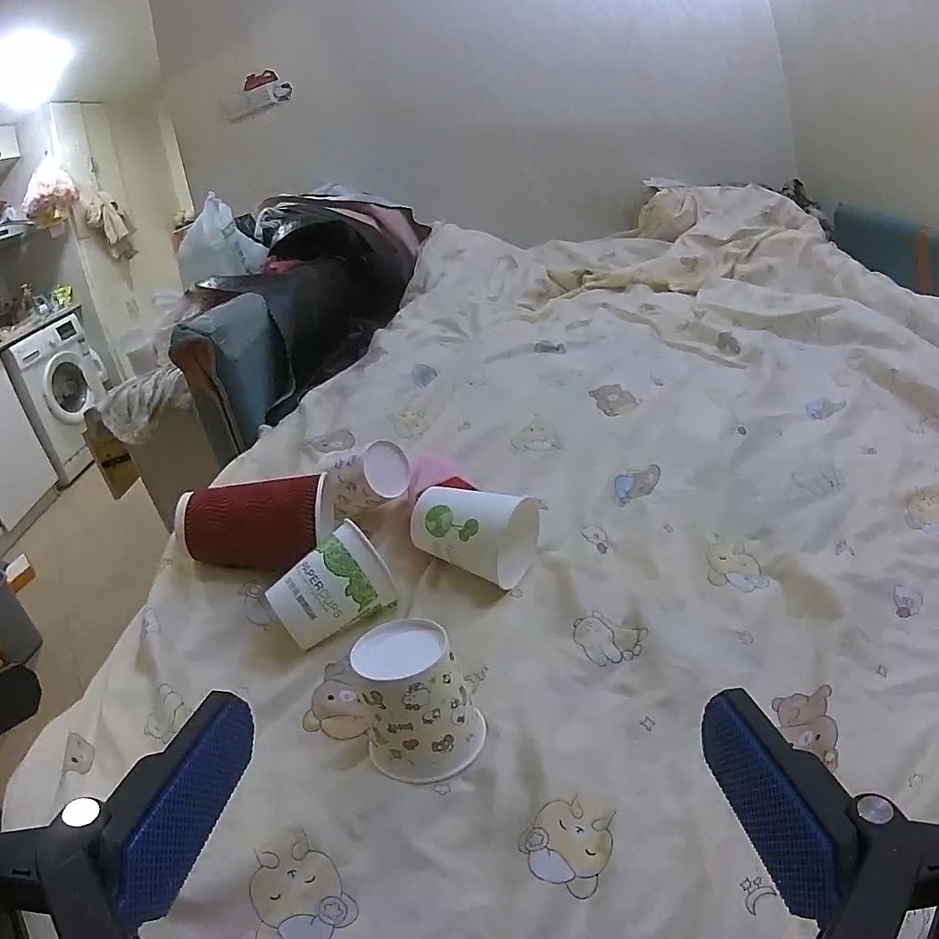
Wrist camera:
Q1. would the washing machine near x=54, y=370 travel farther from the camera or closer to it on its way to the cartoon cup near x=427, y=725?
A1. closer

Q2. Could you check if the washing machine near x=54, y=370 is to the left or right of the cartoon cup in this image?
A2. left

Q3. To reach the washing machine near x=54, y=370 in this image, which way should the cartoon cup go vertically?
A3. up

Q4. I'm curious, is the cartoon cup narrower than 0.02 m? Reply YES or NO.
A4. NO

